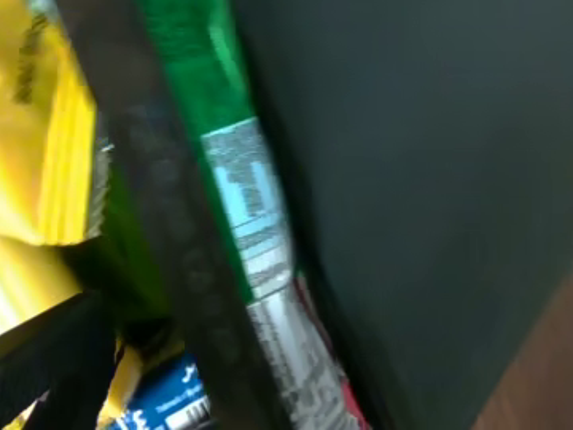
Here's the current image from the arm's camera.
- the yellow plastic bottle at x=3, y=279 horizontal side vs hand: left
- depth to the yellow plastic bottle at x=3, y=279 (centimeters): 11
